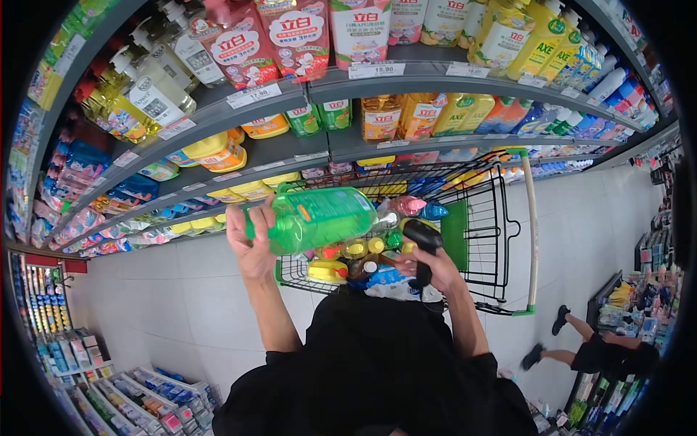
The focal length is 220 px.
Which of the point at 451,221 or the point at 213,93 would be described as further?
the point at 451,221

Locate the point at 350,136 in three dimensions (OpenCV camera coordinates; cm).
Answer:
(0.1, -26.0, 72.2)

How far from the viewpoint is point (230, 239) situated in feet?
0.971

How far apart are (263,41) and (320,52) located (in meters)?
0.094

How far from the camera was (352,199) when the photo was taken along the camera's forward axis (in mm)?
408

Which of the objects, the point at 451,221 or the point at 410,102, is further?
the point at 451,221

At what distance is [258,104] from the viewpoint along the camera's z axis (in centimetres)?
36.0

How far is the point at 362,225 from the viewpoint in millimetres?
452

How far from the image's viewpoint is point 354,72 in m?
0.331

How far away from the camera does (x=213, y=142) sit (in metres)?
0.492

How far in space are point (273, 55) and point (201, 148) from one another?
37.1 centimetres

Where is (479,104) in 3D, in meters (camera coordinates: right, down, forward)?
(0.357, -0.300, 0.484)

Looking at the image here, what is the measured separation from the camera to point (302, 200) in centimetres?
33.6

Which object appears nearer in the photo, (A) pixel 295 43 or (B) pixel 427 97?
(A) pixel 295 43

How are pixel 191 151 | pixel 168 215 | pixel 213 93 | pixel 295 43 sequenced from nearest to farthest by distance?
1. pixel 295 43
2. pixel 213 93
3. pixel 191 151
4. pixel 168 215

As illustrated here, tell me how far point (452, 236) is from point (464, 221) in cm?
7.8

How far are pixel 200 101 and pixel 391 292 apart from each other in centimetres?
79.0

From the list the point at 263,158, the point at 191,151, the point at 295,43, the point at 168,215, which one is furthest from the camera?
the point at 168,215

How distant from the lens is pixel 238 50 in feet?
0.771

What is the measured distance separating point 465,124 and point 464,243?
1.369 feet

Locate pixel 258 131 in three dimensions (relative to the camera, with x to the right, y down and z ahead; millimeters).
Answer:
(-288, -260, 630)

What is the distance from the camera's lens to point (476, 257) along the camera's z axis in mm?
1441

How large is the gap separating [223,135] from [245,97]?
0.248 metres
